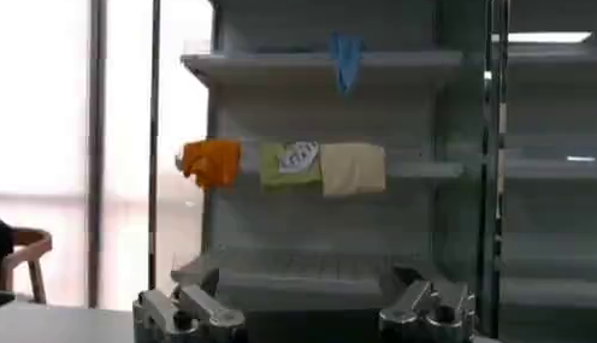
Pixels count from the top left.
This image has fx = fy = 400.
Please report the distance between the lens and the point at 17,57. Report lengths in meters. 2.089 meters from the camera.
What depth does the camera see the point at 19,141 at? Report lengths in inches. The camera is 82.1 inches from the point at 19,141.
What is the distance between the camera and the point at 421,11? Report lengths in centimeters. Roughly 158.6 centimeters.
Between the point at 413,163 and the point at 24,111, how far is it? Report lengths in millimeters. ~2013 millimeters
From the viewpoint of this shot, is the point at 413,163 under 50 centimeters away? No.
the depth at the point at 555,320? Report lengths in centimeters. The depth is 136.8 centimeters.
